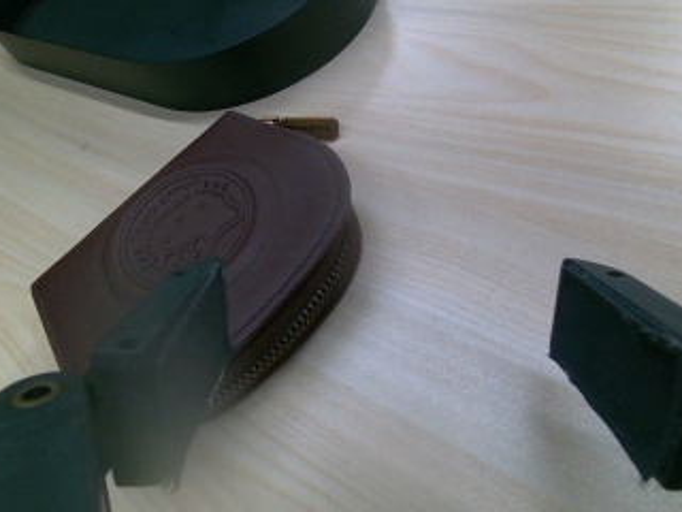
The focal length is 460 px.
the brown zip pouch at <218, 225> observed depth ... 15 cm
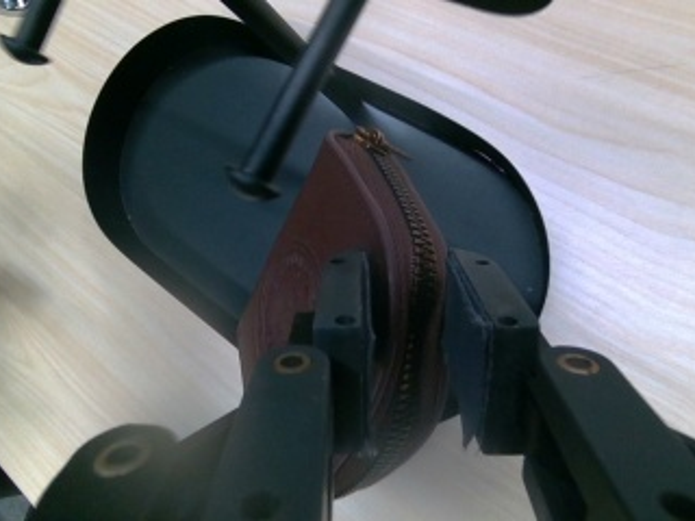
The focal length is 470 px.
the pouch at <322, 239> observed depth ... 14 cm
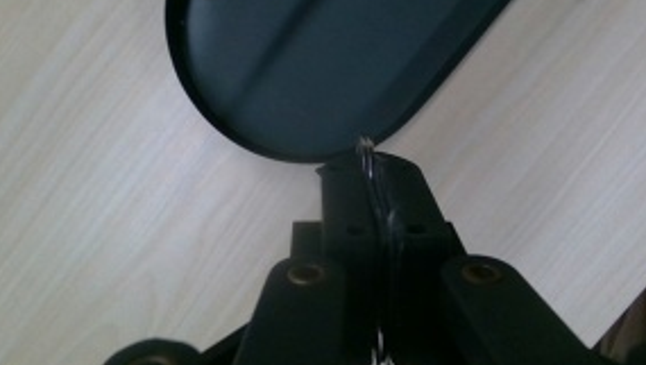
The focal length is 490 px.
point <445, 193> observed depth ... 30 cm
